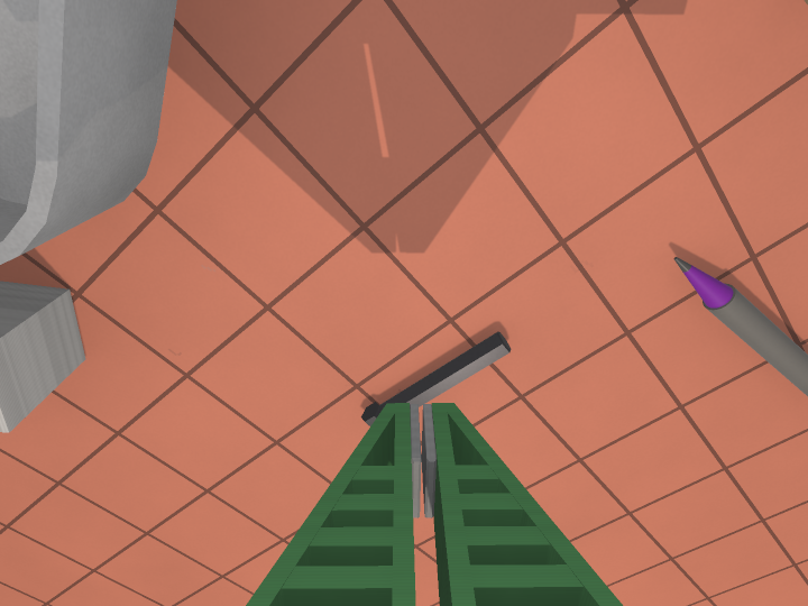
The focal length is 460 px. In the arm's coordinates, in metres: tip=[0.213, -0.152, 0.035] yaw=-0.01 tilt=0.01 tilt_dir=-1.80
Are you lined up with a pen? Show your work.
Pen: at (750, 324)
Going straight down, the gripper lands at: (414, 314)
Gap right in the picture ≈ 0.092 m
Gap up in the picture ≈ 0.001 m
Picture right, in the arm's axes = (cos(yaw), sin(yaw)) = (cos(-0.01), sin(-0.01)) = (1.000, -0.010)
Picture up, in the arm's axes = (-sin(yaw), cos(yaw)) = (0.010, 1.000)
Move = gap right * picture right + gap up * picture up = 0.092 * (1.000, -0.010) + 0.001 * (0.010, 1.000) = (0.092, 0.000) m
New position = tip + move = (0.213, -0.152) + (0.092, 0.000) = (0.305, -0.152) m
Length of the move = sqrt(0.092^2 + 0.000^2) = 0.092 m
Lined up (within 0.02 m)? 0.092 >= 0.02, so no
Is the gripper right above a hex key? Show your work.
Hex key: at (446, 375)
Going straight down, the gripper lands at: (414, 314)
Gap right in the picture ≈ 0.010 m
Gap up in the picture ≈ -0.018 m
Picture right, in the arm's axes = (cos(yaw), sin(yaw)) = (cos(-0.01), sin(-0.01)) = (1.000, -0.010)
Picture up, in the arm's axes = (-sin(yaw), cos(yaw)) = (0.010, 1.000)
Move = gap right * picture right + gap up * picture up = 0.010 * (1.000, -0.010) + (-0.018) * (0.010, 1.000) = (0.010, -0.018) m
New position = tip + move = (0.213, -0.152) + (0.010, -0.018) = (0.223, -0.170) m
Length of the move = sqrt(0.010^2 + (-0.018)^2) = 0.021 m
Lined up (within 0.02 m)? 0.021 >= 0.02, so no
